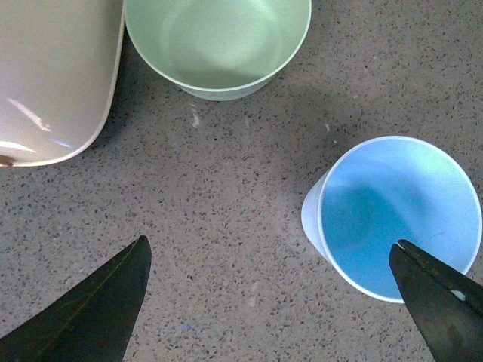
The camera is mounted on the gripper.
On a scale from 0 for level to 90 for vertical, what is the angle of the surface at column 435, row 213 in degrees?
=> 80
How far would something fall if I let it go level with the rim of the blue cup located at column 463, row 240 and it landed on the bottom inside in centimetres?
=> 8
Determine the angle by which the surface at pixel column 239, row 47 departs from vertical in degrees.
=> 86
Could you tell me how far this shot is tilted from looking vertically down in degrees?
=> 9
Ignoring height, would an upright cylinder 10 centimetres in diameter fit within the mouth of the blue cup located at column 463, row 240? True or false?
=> False
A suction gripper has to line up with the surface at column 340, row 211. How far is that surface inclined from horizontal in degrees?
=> 1
